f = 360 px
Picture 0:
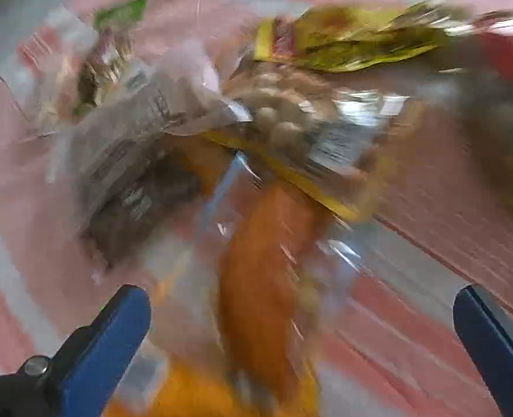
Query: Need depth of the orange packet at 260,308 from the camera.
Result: 0.151 metres
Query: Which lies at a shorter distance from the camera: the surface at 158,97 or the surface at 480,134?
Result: The surface at 480,134
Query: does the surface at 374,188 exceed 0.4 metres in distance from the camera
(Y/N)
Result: N
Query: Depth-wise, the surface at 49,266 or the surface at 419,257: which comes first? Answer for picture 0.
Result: The surface at 419,257
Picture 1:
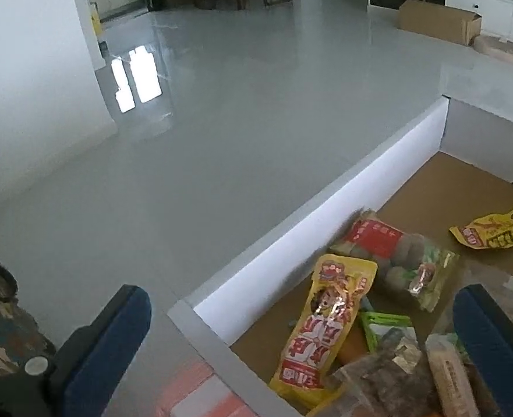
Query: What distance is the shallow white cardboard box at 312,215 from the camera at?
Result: 0.344 metres
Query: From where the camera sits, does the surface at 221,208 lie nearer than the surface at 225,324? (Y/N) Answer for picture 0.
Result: N
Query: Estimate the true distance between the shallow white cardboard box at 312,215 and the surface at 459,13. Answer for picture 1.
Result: 2.472 metres
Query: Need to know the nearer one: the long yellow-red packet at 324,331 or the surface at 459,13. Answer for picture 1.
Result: The long yellow-red packet at 324,331
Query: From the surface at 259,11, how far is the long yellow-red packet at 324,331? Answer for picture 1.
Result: 3.588 metres
